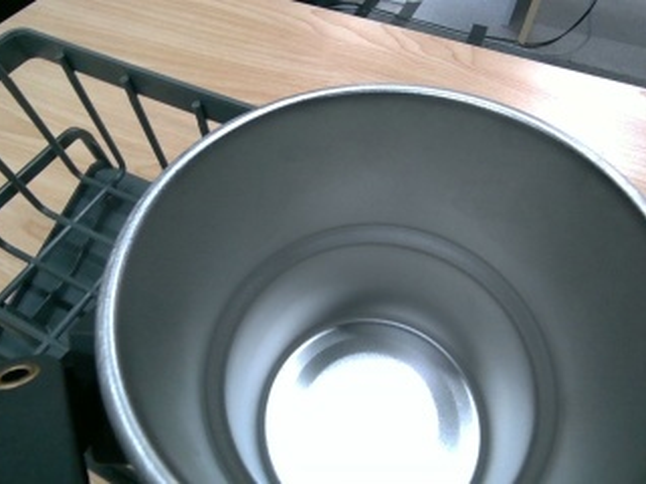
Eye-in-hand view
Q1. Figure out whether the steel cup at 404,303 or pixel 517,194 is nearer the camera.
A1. pixel 517,194

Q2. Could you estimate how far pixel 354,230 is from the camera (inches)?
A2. 3.8

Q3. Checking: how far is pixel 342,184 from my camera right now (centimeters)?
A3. 8.8

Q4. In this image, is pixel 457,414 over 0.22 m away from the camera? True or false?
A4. False

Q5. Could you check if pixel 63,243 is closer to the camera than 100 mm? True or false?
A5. False

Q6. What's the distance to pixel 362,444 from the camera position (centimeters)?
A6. 10.5

